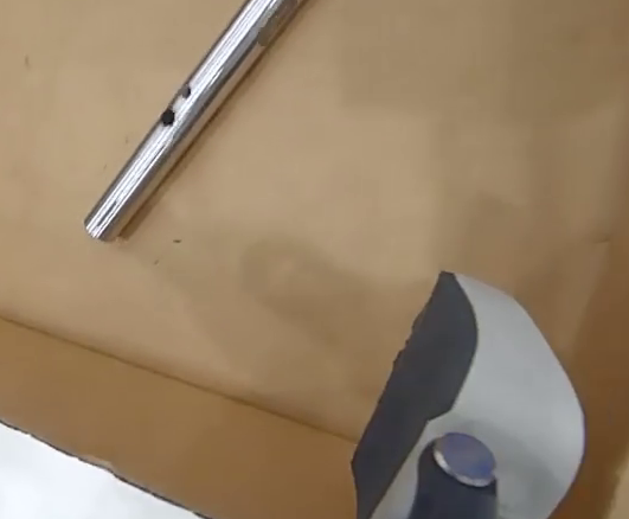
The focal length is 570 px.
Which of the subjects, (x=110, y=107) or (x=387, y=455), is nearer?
(x=387, y=455)

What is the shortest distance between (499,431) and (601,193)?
0.337 feet

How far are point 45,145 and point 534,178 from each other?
0.174m

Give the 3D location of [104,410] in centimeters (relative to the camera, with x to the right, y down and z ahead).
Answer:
(-7.1, 5.4, 18.8)

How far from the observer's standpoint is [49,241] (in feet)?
0.725

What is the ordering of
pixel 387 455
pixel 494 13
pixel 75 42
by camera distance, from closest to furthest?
pixel 387 455 < pixel 494 13 < pixel 75 42

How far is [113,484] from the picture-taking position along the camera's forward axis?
0.235m

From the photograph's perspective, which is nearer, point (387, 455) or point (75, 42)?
point (387, 455)

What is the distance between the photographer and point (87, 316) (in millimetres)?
221

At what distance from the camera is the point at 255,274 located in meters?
0.200

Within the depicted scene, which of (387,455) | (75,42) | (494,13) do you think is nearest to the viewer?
(387,455)

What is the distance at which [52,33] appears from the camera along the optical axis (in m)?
0.204

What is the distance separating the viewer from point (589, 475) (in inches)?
5.18

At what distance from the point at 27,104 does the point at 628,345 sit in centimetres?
21.2

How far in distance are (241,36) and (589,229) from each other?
0.365 ft

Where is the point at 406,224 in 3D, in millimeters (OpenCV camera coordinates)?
(27, -10, 183)

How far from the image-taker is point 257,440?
7.55 inches

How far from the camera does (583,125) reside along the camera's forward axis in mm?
165

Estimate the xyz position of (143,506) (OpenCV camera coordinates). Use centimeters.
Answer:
(-7.0, 10.5, 23.1)

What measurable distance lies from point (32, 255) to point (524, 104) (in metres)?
0.188

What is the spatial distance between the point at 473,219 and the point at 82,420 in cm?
13.7

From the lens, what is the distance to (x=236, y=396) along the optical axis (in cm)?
20.9

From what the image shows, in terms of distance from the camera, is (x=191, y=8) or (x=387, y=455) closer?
(x=387, y=455)
